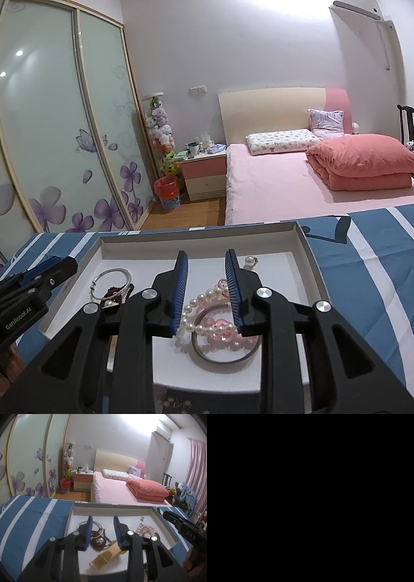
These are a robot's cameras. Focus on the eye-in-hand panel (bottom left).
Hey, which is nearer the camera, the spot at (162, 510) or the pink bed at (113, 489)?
spot at (162, 510)
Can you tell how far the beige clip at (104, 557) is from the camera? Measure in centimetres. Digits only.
10.7
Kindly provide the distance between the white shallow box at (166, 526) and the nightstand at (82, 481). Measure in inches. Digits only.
70.5
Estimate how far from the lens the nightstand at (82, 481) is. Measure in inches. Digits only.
70.2
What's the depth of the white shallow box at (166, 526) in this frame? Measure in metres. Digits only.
0.214
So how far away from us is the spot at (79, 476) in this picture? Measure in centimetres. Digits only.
171.9
